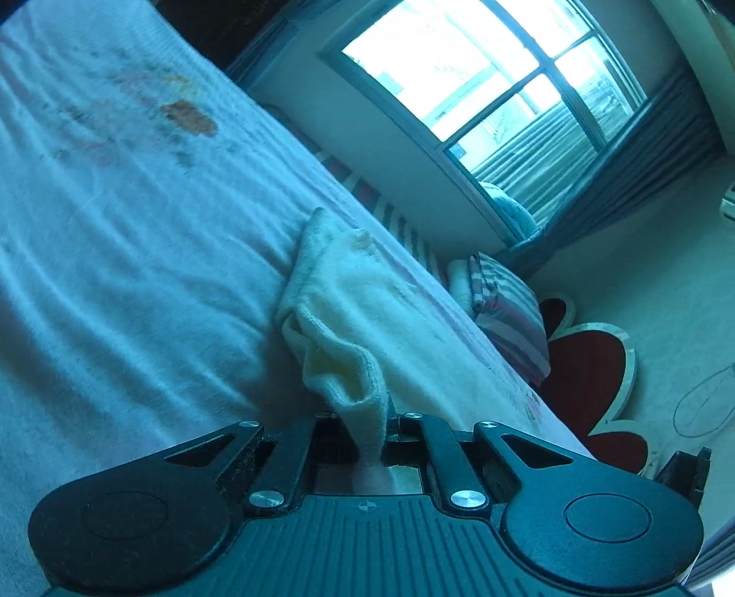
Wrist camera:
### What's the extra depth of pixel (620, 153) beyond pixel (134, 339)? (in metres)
1.32

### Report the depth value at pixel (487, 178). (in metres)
1.85

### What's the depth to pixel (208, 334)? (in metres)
0.14

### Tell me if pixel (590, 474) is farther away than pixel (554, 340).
no

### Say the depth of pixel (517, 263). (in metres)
1.91

